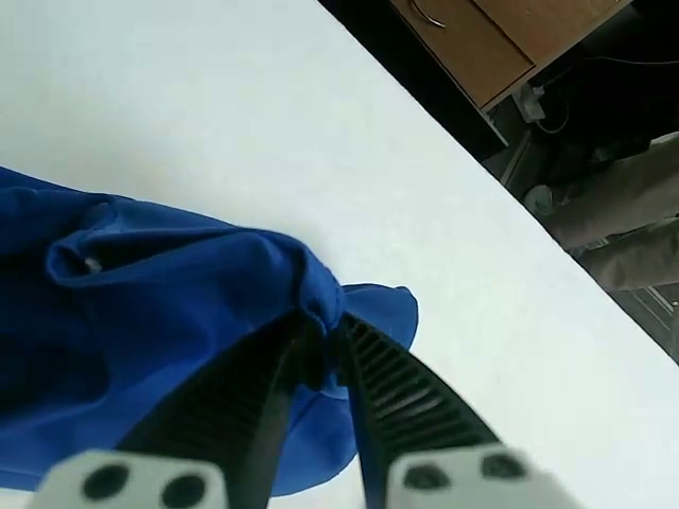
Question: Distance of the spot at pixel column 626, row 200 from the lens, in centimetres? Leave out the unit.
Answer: 109

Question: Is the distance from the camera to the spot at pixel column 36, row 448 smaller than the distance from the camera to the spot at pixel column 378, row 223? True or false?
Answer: true

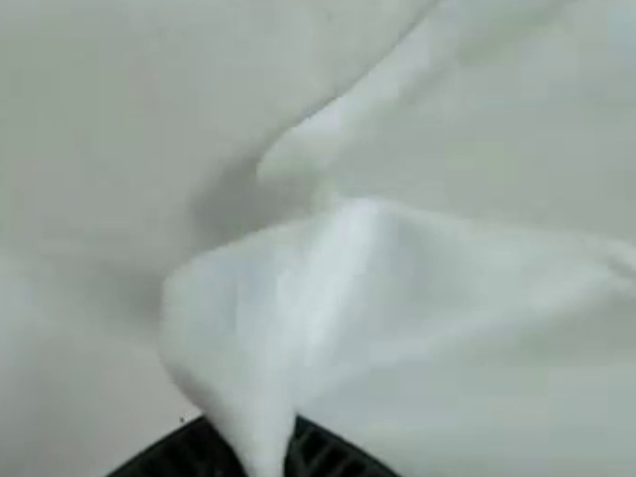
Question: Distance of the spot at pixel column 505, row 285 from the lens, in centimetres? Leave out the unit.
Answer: 17

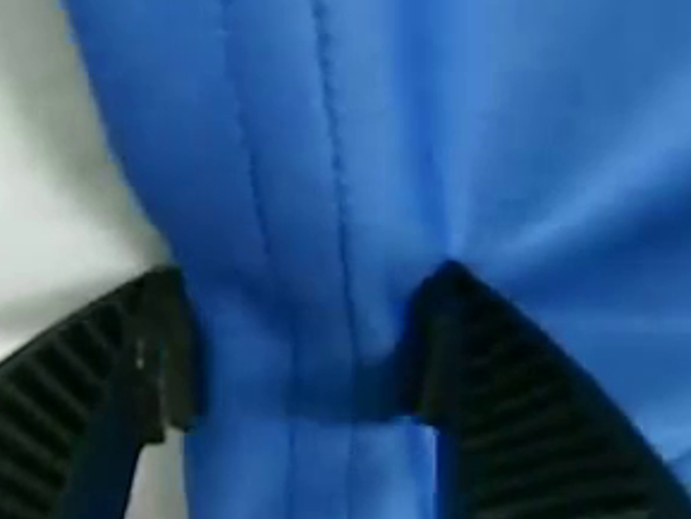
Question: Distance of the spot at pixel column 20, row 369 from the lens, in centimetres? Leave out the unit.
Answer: 11

